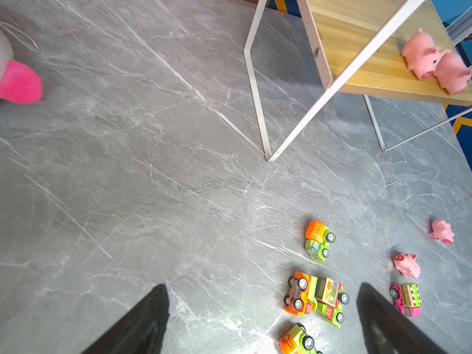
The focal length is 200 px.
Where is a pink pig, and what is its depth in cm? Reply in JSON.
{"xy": [422, 55], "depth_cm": 22.9}
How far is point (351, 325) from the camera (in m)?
0.30
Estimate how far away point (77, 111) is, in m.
0.24
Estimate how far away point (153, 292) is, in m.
0.09
